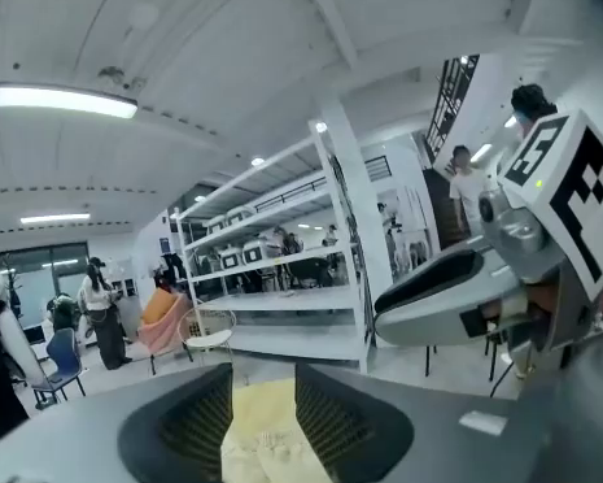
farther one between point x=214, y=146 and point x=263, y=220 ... point x=214, y=146
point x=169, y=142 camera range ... 214 cm
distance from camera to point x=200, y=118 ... 204 cm
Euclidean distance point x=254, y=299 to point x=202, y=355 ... 111 cm
